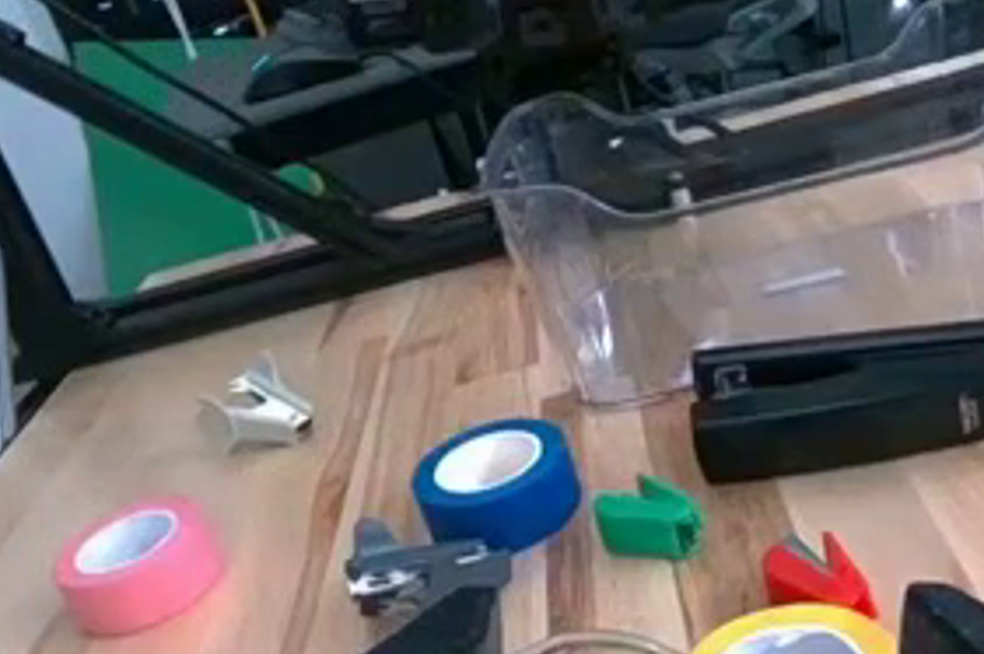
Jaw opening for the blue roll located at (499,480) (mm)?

59

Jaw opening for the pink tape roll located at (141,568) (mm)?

59

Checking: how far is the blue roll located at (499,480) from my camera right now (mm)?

438

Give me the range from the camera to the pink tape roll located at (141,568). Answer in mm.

432

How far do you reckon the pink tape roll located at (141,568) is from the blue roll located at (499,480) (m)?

0.140

